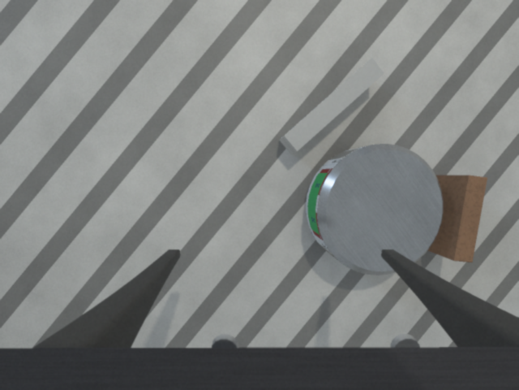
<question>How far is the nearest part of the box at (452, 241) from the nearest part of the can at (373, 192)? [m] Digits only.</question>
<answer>0.013</answer>
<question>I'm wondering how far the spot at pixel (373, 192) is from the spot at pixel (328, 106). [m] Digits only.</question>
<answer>0.062</answer>
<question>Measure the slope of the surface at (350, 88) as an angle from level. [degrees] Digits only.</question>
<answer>0</answer>
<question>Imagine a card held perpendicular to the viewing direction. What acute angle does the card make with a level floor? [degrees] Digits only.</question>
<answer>7</answer>
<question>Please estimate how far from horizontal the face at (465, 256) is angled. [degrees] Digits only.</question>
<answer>1</answer>
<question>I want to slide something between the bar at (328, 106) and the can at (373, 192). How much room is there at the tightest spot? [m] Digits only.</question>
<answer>0.021</answer>
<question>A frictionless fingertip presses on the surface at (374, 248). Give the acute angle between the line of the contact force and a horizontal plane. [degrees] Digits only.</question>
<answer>90</answer>
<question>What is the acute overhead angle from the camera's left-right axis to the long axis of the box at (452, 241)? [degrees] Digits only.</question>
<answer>83</answer>
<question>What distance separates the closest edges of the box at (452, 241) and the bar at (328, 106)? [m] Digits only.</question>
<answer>0.085</answer>
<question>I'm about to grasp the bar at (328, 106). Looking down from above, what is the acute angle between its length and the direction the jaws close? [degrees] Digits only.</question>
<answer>42</answer>
